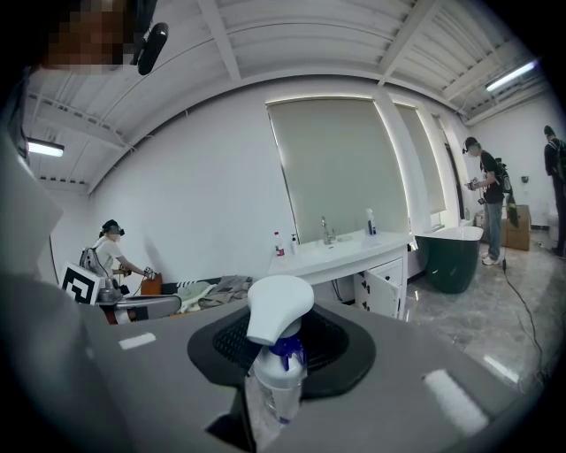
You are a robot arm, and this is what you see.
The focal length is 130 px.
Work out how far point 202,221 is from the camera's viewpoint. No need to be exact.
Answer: Somewhere near 121 centimeters.
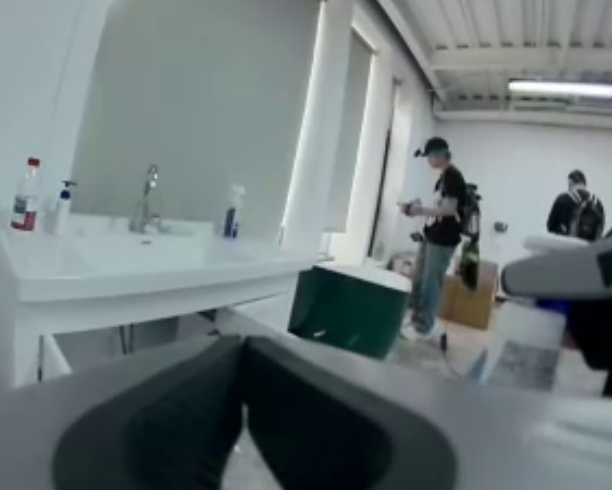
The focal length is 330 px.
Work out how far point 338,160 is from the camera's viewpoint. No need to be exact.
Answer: Somewhere near 271 centimeters.
